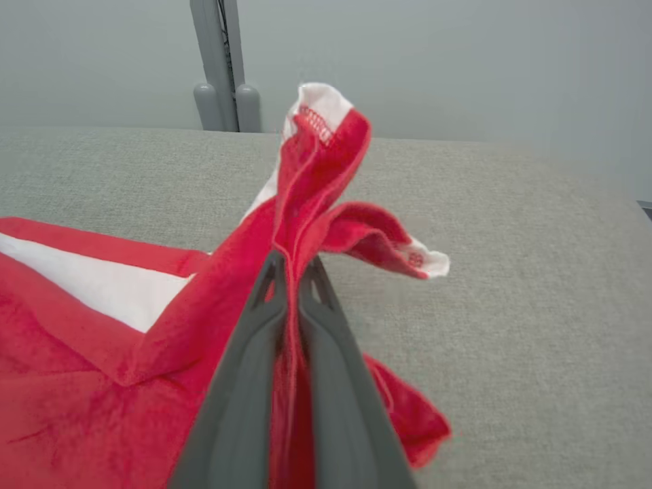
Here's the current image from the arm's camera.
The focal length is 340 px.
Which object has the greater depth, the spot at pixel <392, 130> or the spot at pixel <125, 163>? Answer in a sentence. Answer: The farther one is the spot at pixel <392, 130>.
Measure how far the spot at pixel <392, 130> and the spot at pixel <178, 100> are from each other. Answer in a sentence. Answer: I'd say 37.2 centimeters.
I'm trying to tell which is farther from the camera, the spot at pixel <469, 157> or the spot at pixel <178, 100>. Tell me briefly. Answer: Farther: the spot at pixel <178, 100>
